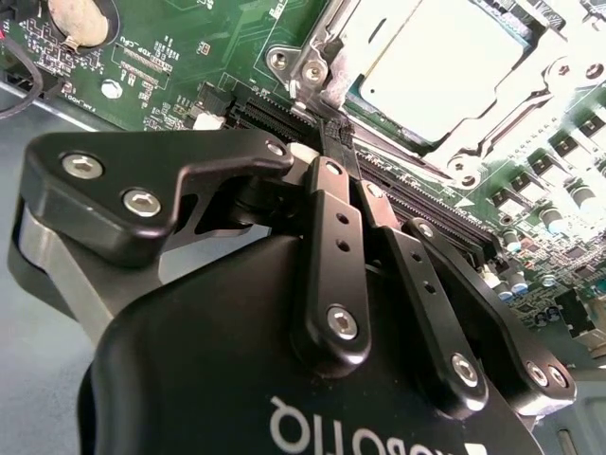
Now find how far point (439,365) is from point (469,107). (in inches) A rough figure will do. Write numbers in words.
=> Four inches.
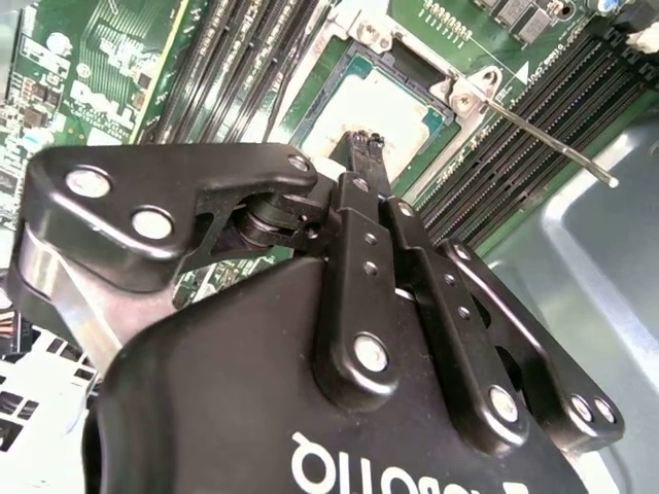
Now find how far point (345,272) is from point (362,86). (in inches) A rough figure will do. Write numbers in words.
=> Four inches.
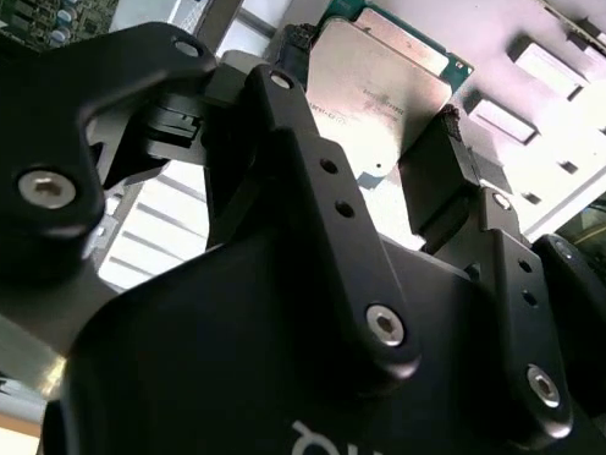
Now find how far point (381,92) is from point (339,311). (in inches) A rough figure will do. Write numbers in words.
=> Four inches.
